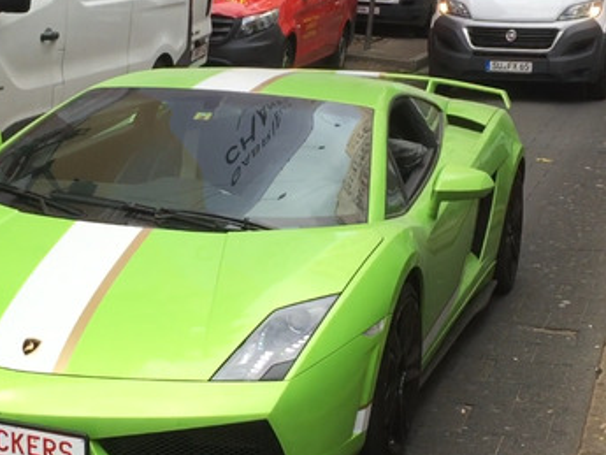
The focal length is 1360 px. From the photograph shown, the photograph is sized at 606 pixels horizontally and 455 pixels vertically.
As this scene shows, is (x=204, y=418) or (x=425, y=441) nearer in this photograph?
(x=204, y=418)

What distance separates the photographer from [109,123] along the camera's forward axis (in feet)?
18.2

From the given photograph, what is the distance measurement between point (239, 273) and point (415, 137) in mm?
1728

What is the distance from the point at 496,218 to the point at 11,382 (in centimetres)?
327

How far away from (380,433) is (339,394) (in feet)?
1.52

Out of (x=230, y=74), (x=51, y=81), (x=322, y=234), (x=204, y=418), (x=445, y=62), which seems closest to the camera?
(x=204, y=418)

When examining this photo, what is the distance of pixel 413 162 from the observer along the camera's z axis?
5795 millimetres

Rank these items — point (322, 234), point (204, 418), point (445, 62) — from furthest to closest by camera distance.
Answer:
point (445, 62)
point (322, 234)
point (204, 418)

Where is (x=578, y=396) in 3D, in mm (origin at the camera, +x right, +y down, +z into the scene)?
(1180, 723, 5900)

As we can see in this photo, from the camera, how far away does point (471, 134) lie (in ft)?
22.4

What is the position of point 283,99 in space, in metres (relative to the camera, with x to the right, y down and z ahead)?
(-0.08, -0.53, 5.63)

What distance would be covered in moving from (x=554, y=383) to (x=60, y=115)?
2.44 m

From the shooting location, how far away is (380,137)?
547 cm

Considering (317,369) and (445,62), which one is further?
(445,62)

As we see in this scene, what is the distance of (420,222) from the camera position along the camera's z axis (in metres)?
5.29

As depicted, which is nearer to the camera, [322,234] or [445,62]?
[322,234]

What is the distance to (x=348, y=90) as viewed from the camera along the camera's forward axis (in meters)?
5.85

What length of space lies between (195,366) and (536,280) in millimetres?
4077

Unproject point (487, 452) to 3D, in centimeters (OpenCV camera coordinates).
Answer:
(69, 85, 516)

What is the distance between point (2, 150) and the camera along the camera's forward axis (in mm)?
5542

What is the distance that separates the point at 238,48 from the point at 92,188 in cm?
909

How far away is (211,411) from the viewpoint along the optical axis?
3.99 m

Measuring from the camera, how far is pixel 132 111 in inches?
221
